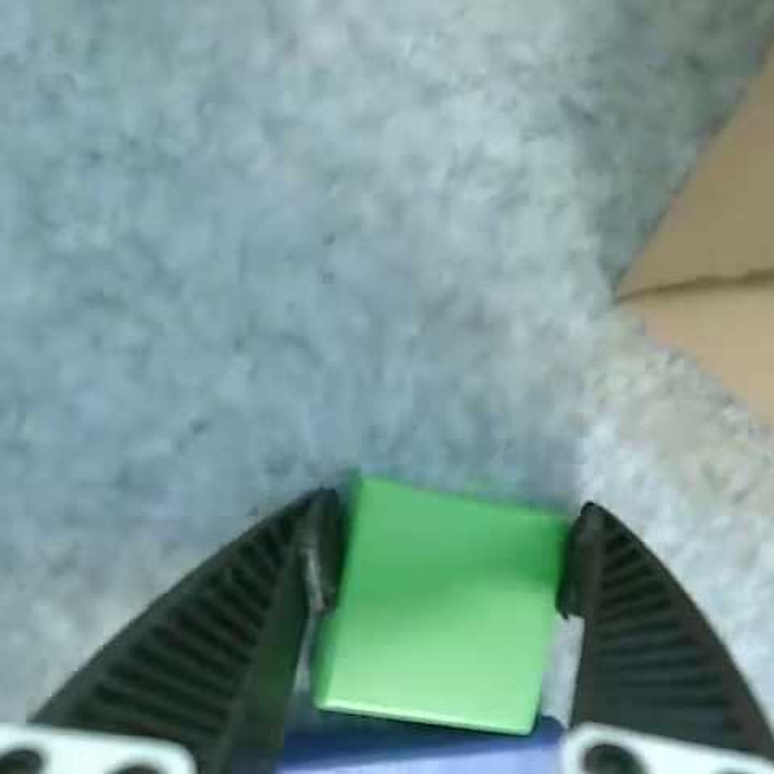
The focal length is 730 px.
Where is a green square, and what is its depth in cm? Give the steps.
Position in the image: (442, 605)
Endpoints: (421, 721), (461, 497)
Span in pixels = √((461 - 421)² + (721 - 497)²) = 228 px
Actual span ≈ 3.0 cm
Depth = focal length × actual span / span in pixels = 730 × 3.0 / 228 = 9.6 cm
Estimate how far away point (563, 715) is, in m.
0.10
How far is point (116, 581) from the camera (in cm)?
9.1
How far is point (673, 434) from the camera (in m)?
0.10
